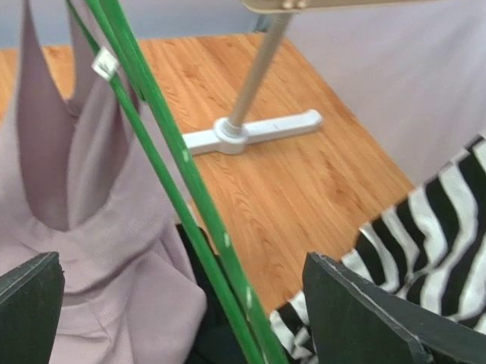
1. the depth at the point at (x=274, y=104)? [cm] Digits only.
91.0
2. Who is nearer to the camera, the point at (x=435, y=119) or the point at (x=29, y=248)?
point at (x=29, y=248)
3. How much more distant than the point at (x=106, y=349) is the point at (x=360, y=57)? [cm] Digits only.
54.2
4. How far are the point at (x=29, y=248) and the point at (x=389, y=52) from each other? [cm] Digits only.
70.2
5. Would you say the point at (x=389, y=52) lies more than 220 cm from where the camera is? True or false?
False
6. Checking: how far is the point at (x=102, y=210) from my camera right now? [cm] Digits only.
41.5
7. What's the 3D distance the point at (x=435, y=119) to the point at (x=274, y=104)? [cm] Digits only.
26.7
